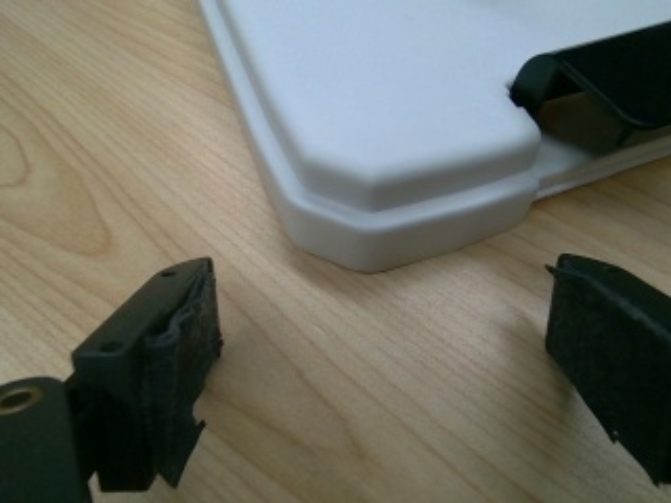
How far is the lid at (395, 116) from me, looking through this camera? Approximately 10.4 cm.
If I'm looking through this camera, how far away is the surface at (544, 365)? Estimated at 10.8 cm.
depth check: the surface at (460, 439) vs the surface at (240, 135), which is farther The surface at (240, 135), by depth.
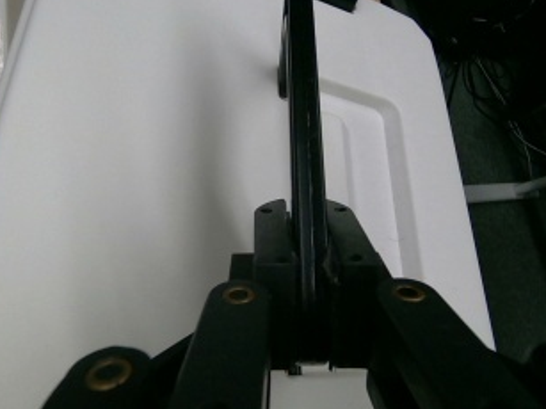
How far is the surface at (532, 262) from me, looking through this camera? Approximately 145.1 cm.
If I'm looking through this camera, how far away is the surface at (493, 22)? Estimated at 144.1 cm.
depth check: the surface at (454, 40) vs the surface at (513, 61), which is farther The surface at (513, 61), by depth.
